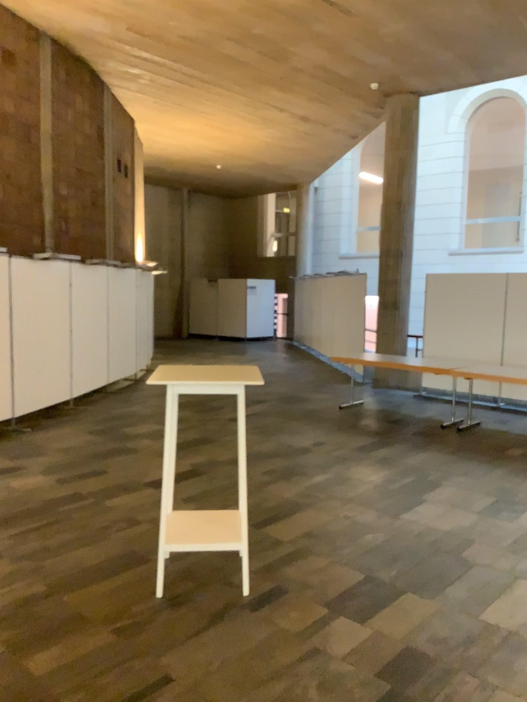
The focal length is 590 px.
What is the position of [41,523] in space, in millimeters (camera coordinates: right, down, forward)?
(-1502, 1226, 3996)

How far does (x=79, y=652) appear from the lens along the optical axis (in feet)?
8.66

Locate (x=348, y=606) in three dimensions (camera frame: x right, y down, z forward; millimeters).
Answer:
(448, 1368, 3062)

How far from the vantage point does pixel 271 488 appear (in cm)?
477

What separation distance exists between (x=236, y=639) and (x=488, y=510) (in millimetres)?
2442

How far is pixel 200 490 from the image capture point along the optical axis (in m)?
4.53

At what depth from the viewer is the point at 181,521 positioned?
3385mm

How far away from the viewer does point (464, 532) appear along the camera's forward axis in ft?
13.2

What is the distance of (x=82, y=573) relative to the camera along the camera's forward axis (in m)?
3.35

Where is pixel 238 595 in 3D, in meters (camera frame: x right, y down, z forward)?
(-0.13, 1.34, 3.14)

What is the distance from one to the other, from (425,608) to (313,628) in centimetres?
63

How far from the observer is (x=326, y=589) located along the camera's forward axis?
10.6ft

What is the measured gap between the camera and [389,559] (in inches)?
141

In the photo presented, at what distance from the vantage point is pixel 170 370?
3.17m

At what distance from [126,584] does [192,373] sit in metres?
1.22
